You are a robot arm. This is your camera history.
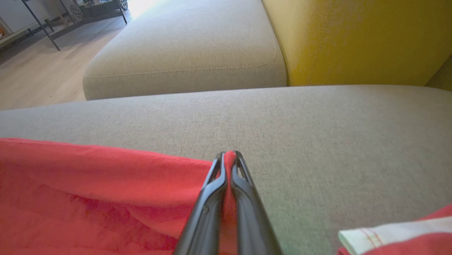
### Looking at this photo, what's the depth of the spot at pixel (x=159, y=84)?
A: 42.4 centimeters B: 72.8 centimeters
A

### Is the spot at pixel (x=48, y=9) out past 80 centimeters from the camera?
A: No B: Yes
B

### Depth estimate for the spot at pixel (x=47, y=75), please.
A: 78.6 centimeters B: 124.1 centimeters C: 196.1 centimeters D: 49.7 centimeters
B

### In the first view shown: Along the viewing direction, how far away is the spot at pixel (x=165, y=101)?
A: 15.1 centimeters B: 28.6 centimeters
B

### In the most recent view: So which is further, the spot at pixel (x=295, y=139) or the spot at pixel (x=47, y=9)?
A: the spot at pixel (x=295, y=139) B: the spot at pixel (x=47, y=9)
B

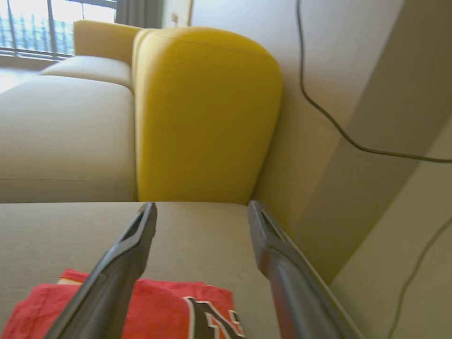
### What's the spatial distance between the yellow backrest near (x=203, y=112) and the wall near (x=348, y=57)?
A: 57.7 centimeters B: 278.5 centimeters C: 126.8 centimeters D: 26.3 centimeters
D

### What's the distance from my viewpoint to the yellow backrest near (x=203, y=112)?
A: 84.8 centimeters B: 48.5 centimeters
B

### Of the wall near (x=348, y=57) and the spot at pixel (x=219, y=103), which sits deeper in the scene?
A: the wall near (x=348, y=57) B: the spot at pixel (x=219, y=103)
B

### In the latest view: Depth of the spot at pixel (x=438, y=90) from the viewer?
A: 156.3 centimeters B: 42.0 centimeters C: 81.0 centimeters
B

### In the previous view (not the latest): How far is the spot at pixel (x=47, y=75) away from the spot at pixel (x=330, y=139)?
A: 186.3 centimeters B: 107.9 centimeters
A

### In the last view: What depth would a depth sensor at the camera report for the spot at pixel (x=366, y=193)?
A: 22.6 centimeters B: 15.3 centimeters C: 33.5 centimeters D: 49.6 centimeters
D

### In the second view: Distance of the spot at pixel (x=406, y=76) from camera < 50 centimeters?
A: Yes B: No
A

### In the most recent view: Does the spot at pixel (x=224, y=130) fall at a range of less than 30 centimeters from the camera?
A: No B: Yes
A

